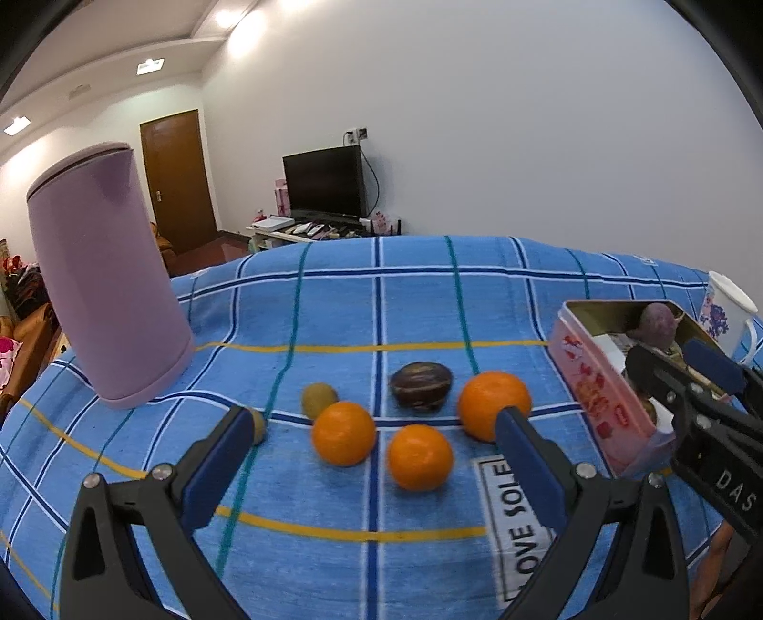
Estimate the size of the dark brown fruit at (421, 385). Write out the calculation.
Physical span ~ 3.9 cm
Endpoints: (391, 377), (448, 393)
Span in pixels = sqrt((448 - 391)**2 + (393 - 377)**2) = 59 px
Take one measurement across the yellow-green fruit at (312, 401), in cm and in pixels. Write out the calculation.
Physical span ~ 2.5 cm
Endpoints: (302, 410), (331, 386)
Span in pixels = sqrt((331 - 302)**2 + (410 - 386)**2) = 38 px
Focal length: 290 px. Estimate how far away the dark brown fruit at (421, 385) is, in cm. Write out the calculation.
Distance = focal length * physical span / span in pixels = 290 * 3.9 / 59 = 19.2 cm
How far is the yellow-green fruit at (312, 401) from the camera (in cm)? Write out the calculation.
Distance = focal length * physical span / span in pixels = 290 * 2.5 / 38 = 19.1 cm
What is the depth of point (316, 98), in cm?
152.5
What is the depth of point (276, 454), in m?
0.164
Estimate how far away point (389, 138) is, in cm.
137.2
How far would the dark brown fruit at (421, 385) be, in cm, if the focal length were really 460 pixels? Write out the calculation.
Distance = focal length * physical span / span in pixels = 460 * 3.9 / 59 = 30.4 cm
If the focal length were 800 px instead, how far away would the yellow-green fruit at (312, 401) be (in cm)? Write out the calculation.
Distance = focal length * physical span / span in pixels = 800 * 2.5 / 38 = 52.6 cm
